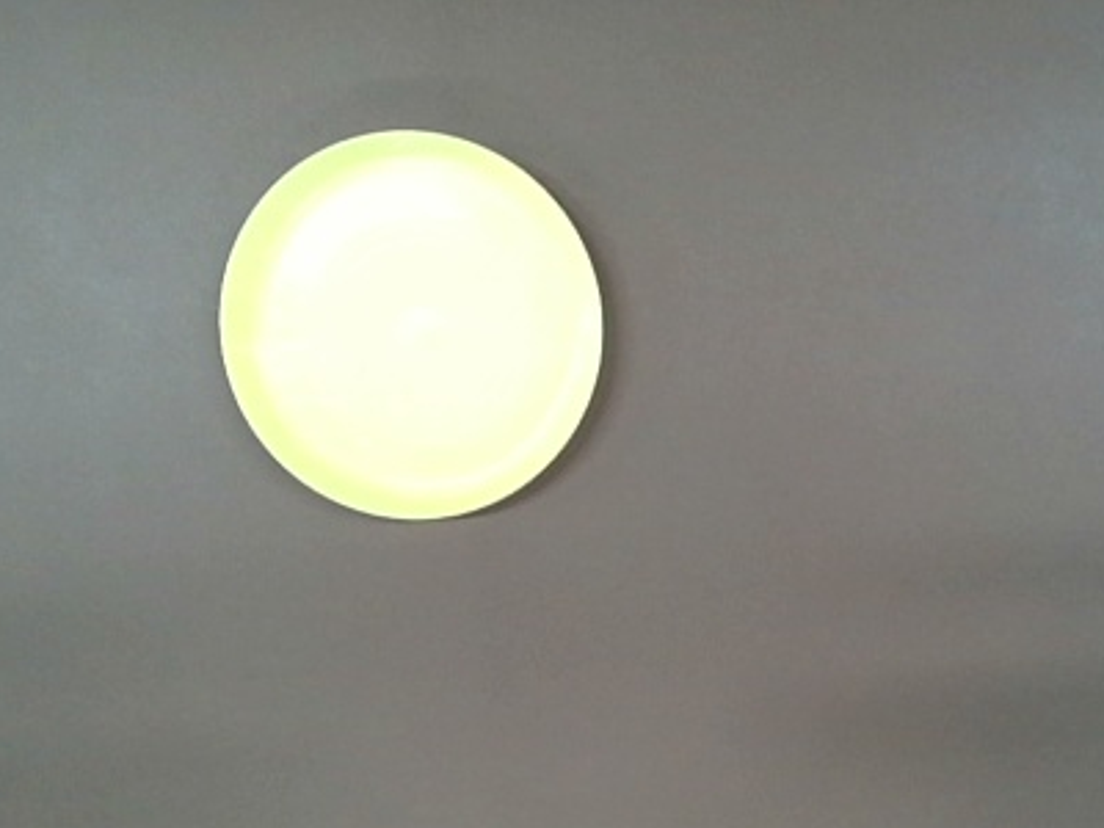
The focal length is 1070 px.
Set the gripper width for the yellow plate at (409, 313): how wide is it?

18.7 cm, roughly.

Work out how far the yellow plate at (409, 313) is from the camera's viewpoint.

That's 53.1 cm.

